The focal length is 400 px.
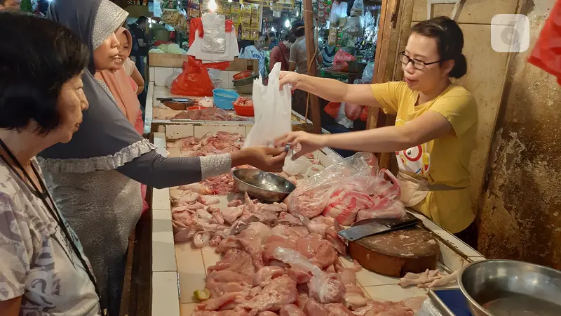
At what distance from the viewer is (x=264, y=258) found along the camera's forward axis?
240 centimetres

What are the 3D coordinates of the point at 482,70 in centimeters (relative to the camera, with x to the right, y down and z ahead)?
(174, -75, 346)

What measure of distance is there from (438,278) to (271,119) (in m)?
1.48

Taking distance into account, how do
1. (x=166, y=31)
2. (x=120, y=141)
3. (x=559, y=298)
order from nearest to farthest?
(x=559, y=298) < (x=120, y=141) < (x=166, y=31)

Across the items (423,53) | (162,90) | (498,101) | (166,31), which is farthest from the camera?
(166,31)

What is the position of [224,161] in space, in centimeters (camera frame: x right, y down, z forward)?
(-34, 2, 239)

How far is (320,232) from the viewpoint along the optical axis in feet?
8.83

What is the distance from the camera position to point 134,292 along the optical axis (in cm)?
330

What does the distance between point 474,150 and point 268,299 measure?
2.41 meters

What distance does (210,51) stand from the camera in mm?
7215

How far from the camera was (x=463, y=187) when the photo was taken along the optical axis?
284 centimetres

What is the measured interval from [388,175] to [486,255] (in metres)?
1.14

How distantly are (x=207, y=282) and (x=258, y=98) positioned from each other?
1.32 metres

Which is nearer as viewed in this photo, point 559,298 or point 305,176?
point 559,298

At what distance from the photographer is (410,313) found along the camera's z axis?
2.07 m

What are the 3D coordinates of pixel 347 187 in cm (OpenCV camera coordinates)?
(51, 22, 306)

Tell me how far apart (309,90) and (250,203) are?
3.59 ft

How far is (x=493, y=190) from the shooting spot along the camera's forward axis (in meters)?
3.31

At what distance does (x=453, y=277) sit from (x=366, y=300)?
1.87ft

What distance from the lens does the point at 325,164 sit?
438 cm

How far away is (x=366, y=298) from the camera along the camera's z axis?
2168 mm

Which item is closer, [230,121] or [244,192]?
[244,192]
